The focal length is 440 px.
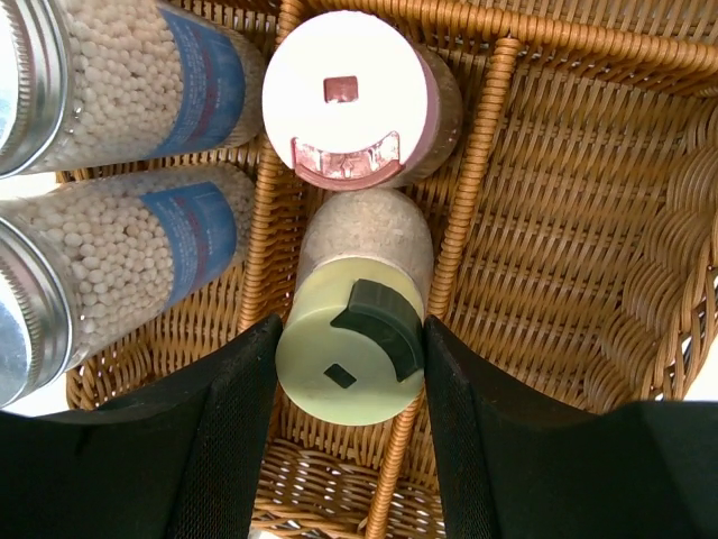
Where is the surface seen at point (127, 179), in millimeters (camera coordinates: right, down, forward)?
(-93, -33, 168)

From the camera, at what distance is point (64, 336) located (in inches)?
4.78

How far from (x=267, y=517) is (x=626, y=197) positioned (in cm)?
25.5

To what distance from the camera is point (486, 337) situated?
24.2 centimetres

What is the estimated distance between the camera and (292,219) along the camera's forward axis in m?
0.222

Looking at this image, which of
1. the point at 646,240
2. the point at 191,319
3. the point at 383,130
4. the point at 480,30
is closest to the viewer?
the point at 383,130

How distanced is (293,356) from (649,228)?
0.589 ft

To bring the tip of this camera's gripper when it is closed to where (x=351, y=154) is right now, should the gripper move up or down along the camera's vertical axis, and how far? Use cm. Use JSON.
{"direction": "up", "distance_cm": 5.0}

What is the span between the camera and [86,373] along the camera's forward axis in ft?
0.803

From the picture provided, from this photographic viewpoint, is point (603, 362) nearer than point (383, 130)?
No

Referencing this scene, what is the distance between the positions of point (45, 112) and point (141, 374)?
0.229 meters

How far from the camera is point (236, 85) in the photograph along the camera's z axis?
0.181 meters

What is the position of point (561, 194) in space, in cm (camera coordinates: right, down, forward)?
(9.3, -3.5, 21.2)

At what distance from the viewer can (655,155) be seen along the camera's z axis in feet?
0.663

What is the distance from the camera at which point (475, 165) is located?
6.65 inches

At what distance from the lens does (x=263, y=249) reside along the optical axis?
0.648ft

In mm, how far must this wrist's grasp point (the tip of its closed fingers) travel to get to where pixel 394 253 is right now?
28

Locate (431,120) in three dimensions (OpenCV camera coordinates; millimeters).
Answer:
(17, -41, 122)

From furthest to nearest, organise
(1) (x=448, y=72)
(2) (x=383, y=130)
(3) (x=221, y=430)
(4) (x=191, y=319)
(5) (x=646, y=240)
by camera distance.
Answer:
(4) (x=191, y=319), (5) (x=646, y=240), (1) (x=448, y=72), (2) (x=383, y=130), (3) (x=221, y=430)

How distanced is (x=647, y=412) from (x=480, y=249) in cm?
20.0

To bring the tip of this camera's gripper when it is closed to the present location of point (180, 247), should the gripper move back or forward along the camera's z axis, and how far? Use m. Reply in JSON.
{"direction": "forward", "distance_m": 0.020}

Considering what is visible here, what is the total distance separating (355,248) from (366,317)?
1.41 inches

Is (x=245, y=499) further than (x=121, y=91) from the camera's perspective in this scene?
No

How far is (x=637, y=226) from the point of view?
209 millimetres

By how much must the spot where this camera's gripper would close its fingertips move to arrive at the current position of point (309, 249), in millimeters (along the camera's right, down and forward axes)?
(-16, -25, 13)

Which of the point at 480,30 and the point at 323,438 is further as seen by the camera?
the point at 323,438

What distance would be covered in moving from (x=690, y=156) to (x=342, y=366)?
177 millimetres
